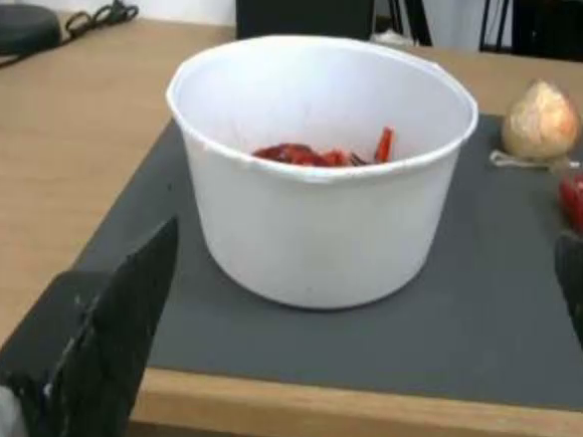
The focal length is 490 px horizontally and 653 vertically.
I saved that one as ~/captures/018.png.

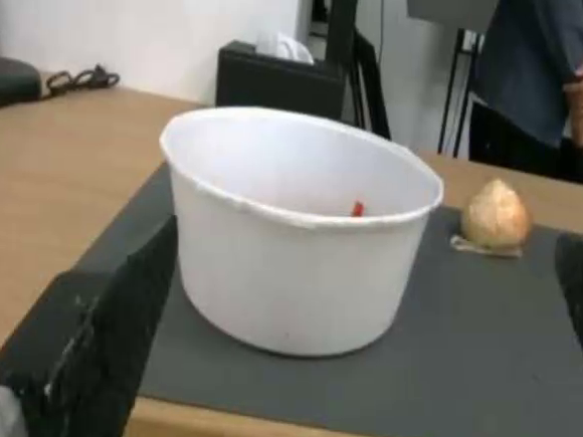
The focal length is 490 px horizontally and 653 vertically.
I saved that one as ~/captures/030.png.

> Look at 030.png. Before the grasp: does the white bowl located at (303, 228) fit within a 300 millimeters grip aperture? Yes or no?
yes
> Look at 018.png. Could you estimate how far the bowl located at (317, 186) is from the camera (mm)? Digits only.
281
